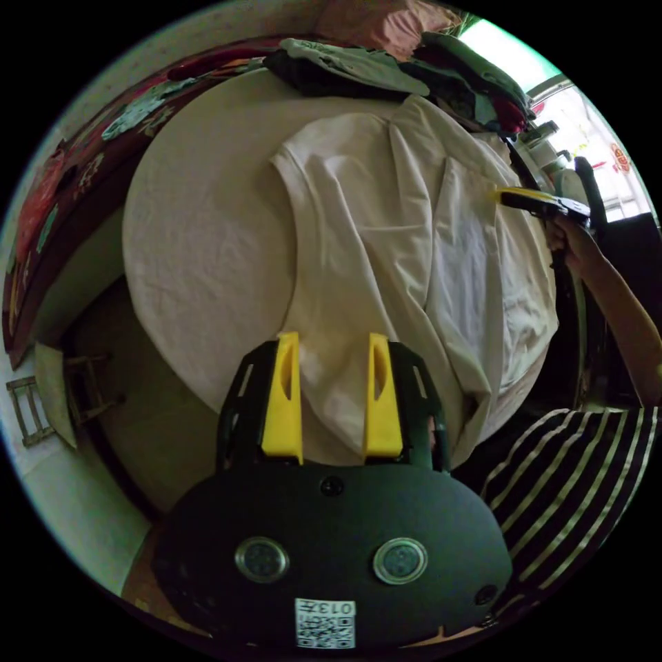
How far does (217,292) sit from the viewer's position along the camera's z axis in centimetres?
16.9

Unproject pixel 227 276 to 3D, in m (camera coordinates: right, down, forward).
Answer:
(-0.107, -0.058, 0.171)

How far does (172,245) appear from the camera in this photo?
157mm

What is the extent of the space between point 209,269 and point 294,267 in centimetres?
9.0

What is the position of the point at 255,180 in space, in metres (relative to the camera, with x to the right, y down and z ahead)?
(-0.091, -0.174, 0.167)

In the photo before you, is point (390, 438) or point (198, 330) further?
point (198, 330)

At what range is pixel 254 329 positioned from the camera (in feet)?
0.578

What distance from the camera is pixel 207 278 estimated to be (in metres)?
0.167

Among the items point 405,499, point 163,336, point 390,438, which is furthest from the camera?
point 163,336

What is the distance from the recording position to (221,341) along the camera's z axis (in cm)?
17.1

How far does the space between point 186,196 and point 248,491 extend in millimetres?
292

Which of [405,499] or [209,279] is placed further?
[209,279]

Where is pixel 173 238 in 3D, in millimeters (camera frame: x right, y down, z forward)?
(-185, -110, 157)

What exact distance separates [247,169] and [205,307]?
171 mm

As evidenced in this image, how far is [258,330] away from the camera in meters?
0.177

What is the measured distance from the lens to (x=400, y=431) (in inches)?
2.65

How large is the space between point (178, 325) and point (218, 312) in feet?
0.160

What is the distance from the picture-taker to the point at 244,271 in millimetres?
173

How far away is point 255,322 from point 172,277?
11.3 centimetres

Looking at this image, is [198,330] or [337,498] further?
[198,330]

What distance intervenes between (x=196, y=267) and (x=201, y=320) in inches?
2.25

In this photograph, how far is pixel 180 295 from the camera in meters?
0.162

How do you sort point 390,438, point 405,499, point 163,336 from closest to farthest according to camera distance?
point 405,499 < point 390,438 < point 163,336
